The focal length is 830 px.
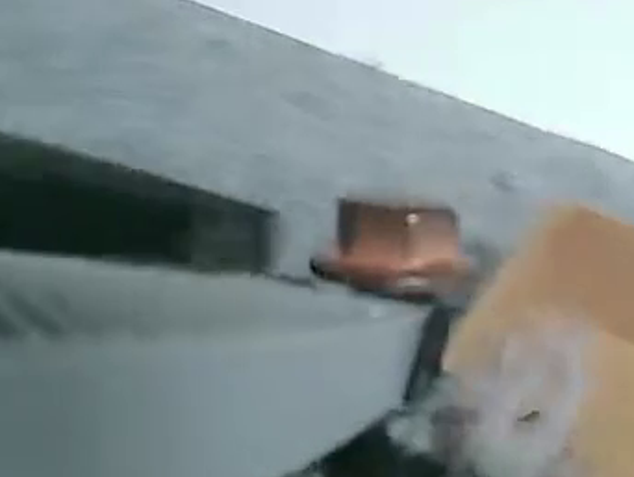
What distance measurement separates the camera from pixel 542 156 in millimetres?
469

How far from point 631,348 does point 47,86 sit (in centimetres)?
31.2

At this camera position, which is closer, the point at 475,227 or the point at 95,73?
the point at 475,227

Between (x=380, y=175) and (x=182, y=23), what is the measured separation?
19.0cm

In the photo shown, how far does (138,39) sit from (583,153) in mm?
265

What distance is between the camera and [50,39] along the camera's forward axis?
49.5 centimetres

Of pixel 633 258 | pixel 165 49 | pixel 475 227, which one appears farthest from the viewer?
pixel 165 49

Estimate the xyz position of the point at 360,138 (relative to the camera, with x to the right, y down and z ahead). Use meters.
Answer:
(0.024, -0.054, 0.456)

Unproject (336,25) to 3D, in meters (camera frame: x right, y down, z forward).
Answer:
(0.013, -0.126, 0.515)

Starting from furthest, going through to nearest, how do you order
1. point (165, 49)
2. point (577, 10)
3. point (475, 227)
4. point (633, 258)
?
point (165, 49)
point (577, 10)
point (475, 227)
point (633, 258)

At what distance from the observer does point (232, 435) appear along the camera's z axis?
3.15 inches

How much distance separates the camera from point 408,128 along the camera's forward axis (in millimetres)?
473

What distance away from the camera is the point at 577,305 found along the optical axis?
328mm

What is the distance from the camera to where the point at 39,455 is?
6.3 cm

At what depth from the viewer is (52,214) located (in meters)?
0.113

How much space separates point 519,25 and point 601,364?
224 mm

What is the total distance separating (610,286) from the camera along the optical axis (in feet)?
1.040

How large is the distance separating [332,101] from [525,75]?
0.364 feet

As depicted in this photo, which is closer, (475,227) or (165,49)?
(475,227)

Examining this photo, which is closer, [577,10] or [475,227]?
[475,227]

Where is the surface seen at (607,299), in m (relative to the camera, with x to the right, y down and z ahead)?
(0.115, 0.024, 0.321)

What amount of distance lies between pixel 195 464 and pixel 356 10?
0.458 meters

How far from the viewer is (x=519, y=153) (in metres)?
0.469
